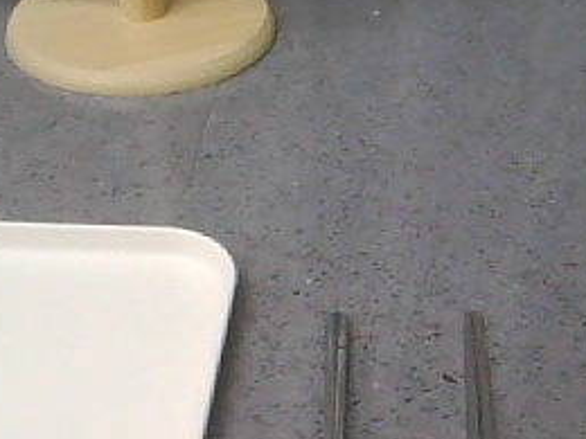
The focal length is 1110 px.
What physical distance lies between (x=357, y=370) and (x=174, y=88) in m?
0.232

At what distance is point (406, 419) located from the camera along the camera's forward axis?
1.323ft

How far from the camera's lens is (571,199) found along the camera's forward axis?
51.2 centimetres

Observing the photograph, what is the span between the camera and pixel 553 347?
1.414 ft

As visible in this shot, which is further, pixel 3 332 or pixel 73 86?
pixel 73 86

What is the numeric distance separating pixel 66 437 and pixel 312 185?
17.9cm

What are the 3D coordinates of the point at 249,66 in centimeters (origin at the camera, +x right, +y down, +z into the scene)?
(-2.4, -8.5, 62.0)

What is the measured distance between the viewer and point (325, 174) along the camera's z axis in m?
0.532

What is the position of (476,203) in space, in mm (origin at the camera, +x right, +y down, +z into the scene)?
(85, -7, 511)

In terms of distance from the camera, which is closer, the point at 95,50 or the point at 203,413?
the point at 203,413

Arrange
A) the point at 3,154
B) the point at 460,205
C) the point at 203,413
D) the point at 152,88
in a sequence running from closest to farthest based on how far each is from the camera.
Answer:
the point at 203,413 → the point at 460,205 → the point at 3,154 → the point at 152,88

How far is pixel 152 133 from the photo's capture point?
0.565 m

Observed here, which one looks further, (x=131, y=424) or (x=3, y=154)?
(x=3, y=154)

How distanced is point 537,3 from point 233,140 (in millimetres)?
238

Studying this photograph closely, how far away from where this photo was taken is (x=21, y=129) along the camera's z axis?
1.872ft

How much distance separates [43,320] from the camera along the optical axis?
0.449 metres

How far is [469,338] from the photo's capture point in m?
0.435

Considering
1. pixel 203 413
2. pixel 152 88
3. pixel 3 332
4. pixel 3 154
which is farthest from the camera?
pixel 152 88

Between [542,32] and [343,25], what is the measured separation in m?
0.117

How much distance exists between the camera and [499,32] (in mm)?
647

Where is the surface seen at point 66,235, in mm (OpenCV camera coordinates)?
(-95, 7, 480)

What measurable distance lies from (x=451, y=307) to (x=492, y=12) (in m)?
0.276

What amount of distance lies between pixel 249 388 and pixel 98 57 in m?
0.256
